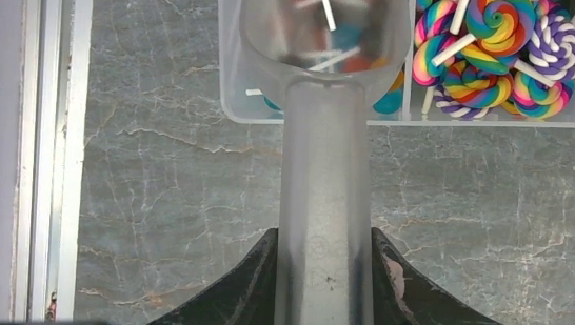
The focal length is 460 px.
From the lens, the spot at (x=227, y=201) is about 25.3 centimetres away.
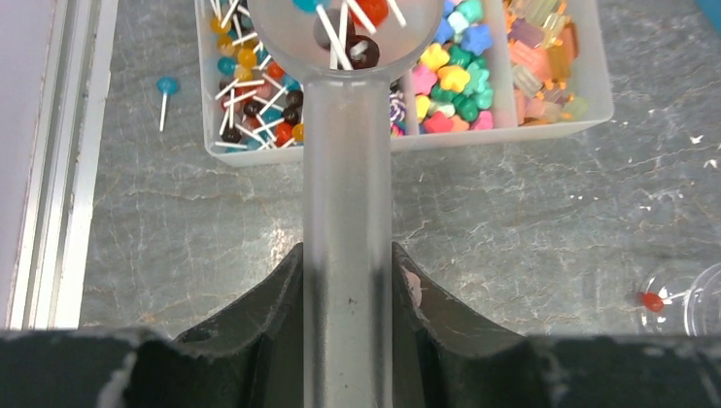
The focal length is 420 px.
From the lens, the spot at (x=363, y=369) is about 11.6 centimetres away.
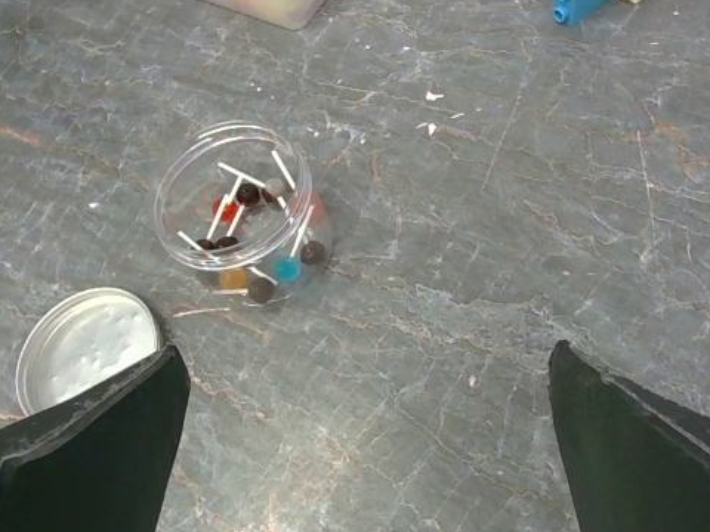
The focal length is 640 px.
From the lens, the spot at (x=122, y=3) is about 50.8 centimetres away.
